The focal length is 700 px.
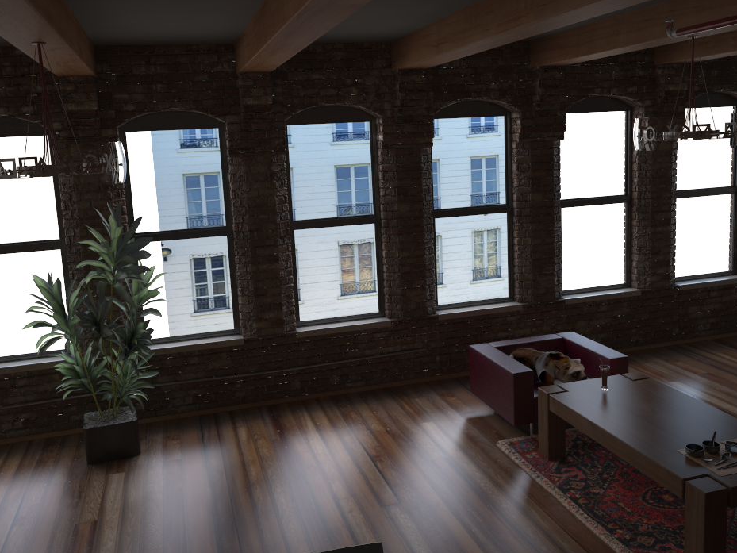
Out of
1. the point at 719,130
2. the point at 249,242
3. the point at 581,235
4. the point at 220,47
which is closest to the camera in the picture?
the point at 719,130

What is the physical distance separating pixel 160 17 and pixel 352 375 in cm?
384

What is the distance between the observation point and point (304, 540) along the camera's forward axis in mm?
4536

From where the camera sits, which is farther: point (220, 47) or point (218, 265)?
point (218, 265)

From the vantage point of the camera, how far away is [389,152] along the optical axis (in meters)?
6.81

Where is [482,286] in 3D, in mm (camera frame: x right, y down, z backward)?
(1216, 108, -7503)

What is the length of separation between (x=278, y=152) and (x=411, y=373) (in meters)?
2.61

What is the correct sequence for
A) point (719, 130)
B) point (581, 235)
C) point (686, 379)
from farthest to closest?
point (581, 235) > point (686, 379) > point (719, 130)

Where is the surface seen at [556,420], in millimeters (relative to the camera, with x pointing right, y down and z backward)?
(1418, 1081, -5363)

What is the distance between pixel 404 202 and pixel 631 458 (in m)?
3.38

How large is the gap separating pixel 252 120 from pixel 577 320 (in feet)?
13.4

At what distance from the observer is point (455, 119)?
23.4ft

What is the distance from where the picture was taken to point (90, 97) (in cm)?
576

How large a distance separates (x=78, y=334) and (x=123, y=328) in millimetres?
591

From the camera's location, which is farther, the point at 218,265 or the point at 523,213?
the point at 523,213

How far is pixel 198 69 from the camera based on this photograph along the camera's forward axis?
612 centimetres

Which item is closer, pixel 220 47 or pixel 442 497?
pixel 442 497

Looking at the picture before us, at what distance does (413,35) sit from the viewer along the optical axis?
596cm

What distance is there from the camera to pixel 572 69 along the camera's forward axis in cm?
713

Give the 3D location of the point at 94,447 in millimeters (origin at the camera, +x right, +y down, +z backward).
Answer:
(-2214, 1373, -5728)

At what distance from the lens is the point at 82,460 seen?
5841 millimetres

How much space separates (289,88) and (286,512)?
3.66 m

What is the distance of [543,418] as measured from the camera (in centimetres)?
542
